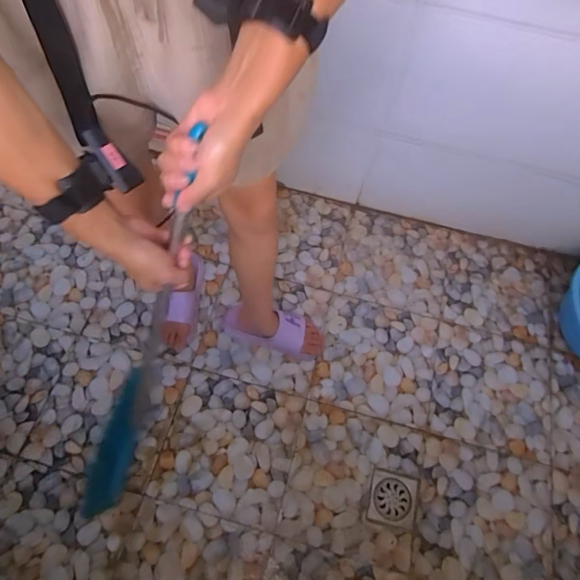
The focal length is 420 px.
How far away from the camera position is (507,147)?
1127mm

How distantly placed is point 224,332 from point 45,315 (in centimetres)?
47.8

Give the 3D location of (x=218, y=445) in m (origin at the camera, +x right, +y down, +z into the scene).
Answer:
(-0.172, 0.374, 0.997)

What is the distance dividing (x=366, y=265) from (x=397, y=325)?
20.1 cm

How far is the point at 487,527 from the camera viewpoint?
938 millimetres

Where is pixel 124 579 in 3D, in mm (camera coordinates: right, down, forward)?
(-345, 604, 866)

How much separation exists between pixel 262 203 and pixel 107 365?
64.7 centimetres

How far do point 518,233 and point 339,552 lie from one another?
981 mm

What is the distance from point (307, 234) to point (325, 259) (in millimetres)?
98

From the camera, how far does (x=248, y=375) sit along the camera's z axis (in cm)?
106.9

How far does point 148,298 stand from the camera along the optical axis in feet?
3.71

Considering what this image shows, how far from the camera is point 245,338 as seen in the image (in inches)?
43.40

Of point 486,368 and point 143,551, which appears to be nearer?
point 143,551

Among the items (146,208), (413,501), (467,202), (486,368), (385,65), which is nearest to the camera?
(146,208)

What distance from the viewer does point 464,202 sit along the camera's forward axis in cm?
123.4

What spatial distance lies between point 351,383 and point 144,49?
2.814 feet

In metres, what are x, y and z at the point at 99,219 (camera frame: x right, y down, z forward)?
(-0.192, -0.071, 0.419)

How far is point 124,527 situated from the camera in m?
0.91

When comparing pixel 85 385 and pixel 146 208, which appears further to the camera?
pixel 85 385

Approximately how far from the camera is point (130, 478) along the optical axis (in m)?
0.95

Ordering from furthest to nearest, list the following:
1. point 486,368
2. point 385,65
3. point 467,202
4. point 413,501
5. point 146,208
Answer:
point 467,202 > point 486,368 > point 413,501 > point 385,65 > point 146,208

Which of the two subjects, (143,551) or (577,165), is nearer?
(143,551)

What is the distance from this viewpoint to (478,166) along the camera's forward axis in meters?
1.17
